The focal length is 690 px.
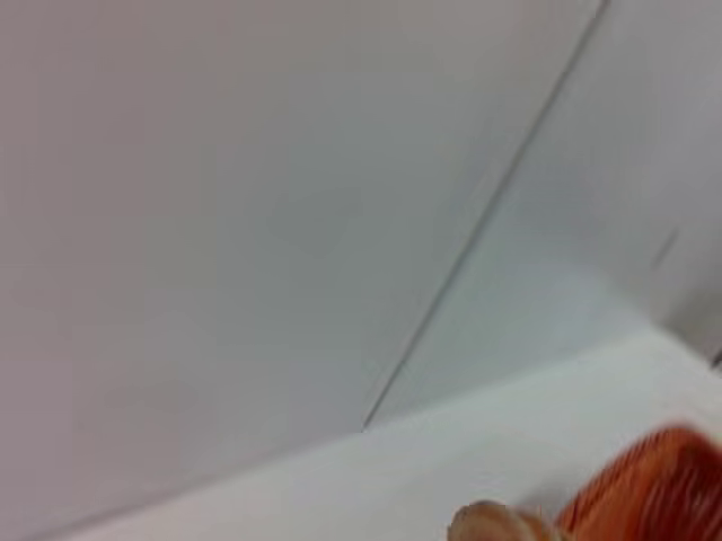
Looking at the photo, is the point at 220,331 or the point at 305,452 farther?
the point at 305,452

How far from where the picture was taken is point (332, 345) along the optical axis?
0.398 m

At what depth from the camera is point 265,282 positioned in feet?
1.062

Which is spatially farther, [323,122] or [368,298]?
[368,298]

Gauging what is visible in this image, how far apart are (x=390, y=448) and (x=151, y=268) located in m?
0.276

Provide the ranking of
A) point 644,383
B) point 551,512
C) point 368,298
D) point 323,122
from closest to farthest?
point 323,122
point 368,298
point 551,512
point 644,383

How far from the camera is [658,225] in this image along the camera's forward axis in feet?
2.110

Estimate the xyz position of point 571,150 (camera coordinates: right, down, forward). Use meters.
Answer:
(0.141, -0.080, 0.449)

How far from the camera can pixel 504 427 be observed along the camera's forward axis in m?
0.571

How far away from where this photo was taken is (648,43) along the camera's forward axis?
420 mm

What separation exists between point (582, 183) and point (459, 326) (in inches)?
5.29

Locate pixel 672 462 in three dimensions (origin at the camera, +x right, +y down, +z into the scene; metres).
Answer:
(0.222, 0.132, 0.482)

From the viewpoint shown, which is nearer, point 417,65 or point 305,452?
point 417,65

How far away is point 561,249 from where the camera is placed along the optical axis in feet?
1.770

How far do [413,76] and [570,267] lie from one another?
1.062 ft

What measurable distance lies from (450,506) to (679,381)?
0.432 m

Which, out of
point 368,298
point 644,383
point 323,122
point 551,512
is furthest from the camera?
point 644,383

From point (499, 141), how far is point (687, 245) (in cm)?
44.1

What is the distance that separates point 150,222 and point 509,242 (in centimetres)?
28.4

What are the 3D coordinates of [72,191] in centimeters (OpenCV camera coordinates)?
(-9.2, -2.7, 22.7)

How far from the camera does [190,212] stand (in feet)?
0.877

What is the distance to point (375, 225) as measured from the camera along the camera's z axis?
35.2cm

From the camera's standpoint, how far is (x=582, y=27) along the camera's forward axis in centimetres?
36.2
